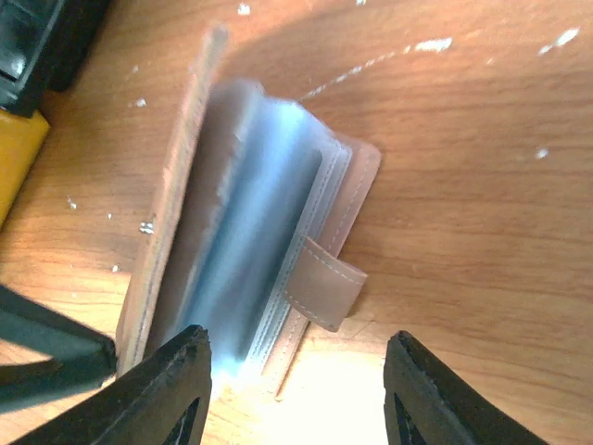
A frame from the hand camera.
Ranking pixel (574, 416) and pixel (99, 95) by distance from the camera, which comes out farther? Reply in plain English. Pixel (99, 95) is the more distant one.
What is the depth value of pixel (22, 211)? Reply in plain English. About 23 cm from the camera.
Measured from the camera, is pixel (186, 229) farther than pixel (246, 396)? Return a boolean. false
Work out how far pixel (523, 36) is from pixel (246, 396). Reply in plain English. Close to 16 cm.
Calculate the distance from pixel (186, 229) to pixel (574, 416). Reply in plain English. roughly 12 cm
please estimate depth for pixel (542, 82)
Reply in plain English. Close to 10 cm.
